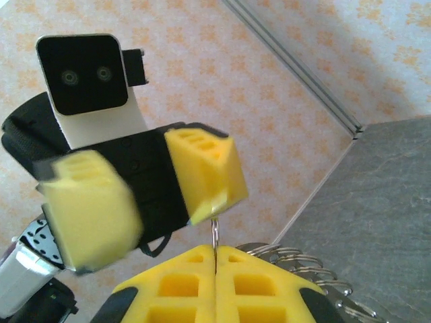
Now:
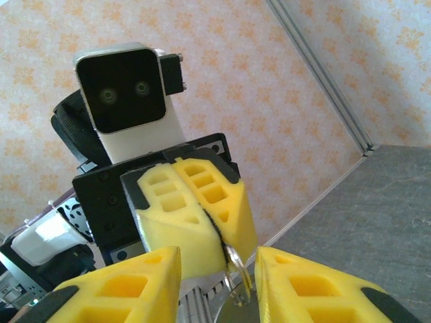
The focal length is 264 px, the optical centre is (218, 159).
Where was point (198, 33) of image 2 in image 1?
[158, 46]
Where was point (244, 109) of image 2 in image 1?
[220, 113]
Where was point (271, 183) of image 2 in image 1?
[262, 184]
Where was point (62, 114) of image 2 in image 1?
moved
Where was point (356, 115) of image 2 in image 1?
[337, 98]
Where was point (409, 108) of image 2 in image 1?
[387, 81]
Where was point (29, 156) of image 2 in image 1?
[6, 201]
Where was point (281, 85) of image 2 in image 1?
[254, 82]
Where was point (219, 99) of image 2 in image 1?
[192, 108]
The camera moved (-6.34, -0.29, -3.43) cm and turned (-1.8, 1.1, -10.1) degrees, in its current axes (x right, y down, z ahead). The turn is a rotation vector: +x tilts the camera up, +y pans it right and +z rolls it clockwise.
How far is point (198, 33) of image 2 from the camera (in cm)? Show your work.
Same point in image 1: (158, 46)
Lens distortion: small
Without the rotation = (158, 46) rotated by (1.8, -1.1, 10.1) degrees = (174, 26)
Parallax in x = 174 - 198 = -24 px
Pixels from centre = 174 - 218 = -44 px
Depth = (focal length × move right - pixels from centre × move ahead) / parallax = (264 × (-6.34) - (-44) × (-3.43)) / (-24) = (-1673.76 - 150.92) / (-24) = -1824.68 / (-24) = 76.0 cm
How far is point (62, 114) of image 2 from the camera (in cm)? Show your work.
Same point in image 1: it moved, so can't triangulate
Estimated depth ≈ 20.8 cm
